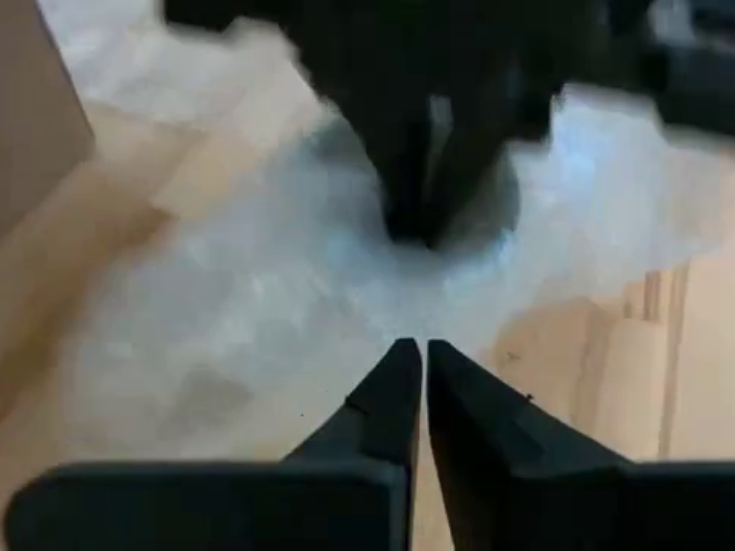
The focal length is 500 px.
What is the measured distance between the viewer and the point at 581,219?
0.306 metres

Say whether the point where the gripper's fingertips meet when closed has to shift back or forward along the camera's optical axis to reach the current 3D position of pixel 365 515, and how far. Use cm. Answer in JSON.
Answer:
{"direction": "back", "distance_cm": 7.5}

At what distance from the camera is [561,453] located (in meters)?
0.060

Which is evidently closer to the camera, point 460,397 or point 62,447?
point 460,397

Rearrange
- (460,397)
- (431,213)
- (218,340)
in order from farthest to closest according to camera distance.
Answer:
1. (218,340)
2. (431,213)
3. (460,397)

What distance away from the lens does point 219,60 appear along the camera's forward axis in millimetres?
380

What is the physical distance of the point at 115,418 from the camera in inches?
9.11

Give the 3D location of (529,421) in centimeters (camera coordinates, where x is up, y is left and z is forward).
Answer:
(-2.0, -2.3, 6.8)

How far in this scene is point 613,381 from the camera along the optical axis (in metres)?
0.250

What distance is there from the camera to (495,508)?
0.062 meters

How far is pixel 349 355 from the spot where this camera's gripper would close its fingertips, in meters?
0.147

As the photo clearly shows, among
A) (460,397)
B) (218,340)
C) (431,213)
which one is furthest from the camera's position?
(218,340)

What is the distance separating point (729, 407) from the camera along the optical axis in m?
0.244

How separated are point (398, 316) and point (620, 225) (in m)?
0.156

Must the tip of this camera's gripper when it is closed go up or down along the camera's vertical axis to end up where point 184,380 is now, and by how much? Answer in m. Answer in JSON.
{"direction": "down", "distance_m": 0.031}

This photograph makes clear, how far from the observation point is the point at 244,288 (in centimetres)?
27.2

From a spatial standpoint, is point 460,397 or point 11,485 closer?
point 460,397

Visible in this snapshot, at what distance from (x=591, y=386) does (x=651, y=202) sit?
0.142m

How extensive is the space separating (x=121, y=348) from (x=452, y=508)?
0.217m

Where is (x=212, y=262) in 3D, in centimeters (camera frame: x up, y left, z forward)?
(0.7, 8.7, 28.1)

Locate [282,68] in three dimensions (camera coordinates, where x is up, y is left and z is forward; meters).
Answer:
(0.157, 0.064, 0.378)

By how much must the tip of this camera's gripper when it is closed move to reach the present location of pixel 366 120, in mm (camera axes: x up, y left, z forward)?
(75, 13, 66)

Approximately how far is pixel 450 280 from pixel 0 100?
25.4 cm

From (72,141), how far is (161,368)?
0.547 feet

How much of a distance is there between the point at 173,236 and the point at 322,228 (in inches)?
3.36

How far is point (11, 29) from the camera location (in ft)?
0.818
